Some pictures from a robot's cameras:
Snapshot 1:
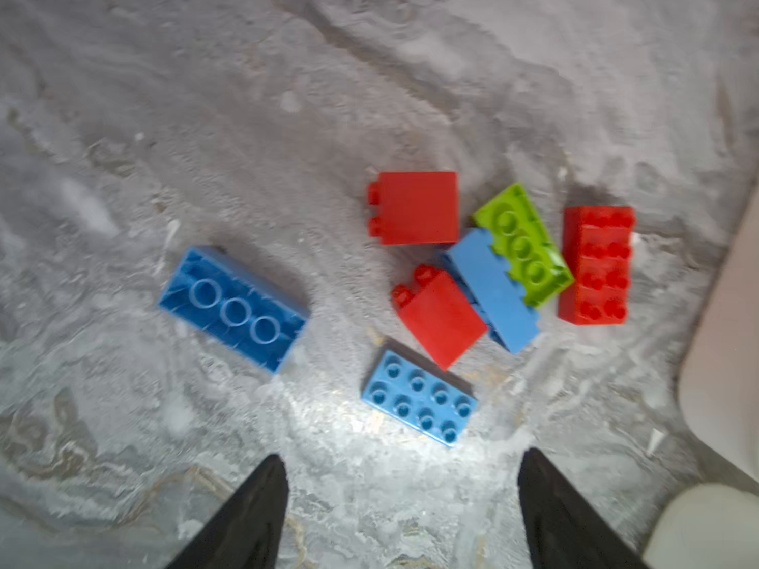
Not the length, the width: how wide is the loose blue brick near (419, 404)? 3.0 cm.
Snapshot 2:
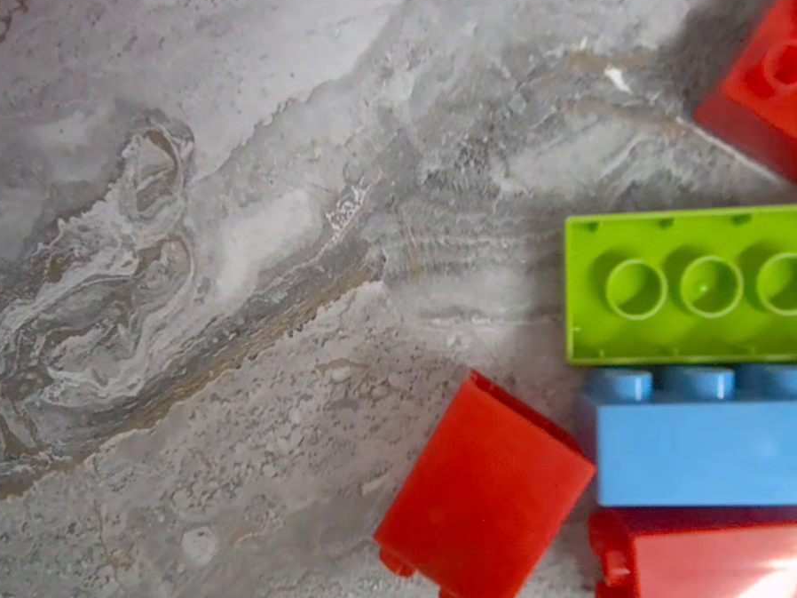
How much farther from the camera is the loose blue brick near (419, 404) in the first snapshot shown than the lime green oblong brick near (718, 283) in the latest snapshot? 6.4 cm.
